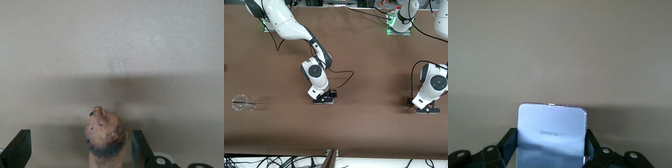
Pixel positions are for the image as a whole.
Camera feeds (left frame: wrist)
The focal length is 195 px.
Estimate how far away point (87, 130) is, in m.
0.16
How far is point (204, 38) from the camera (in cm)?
19.8
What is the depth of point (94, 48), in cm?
21.9
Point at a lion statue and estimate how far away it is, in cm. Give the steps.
Pixel: (104, 141)
Endpoints: (87, 143), (126, 143)
Size in the image = 126 − 87 = 39 px
Real size ≈ 3.1 cm
Distance from the camera = focal length × real size / size in the image = 195 × 3.1 / 39 = 15.5 cm
